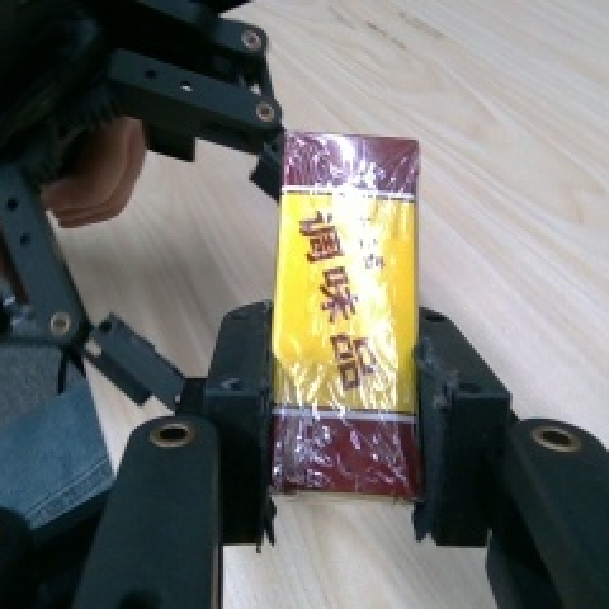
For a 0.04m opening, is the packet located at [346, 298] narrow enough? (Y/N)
Y
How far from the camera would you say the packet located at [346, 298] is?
0.093m
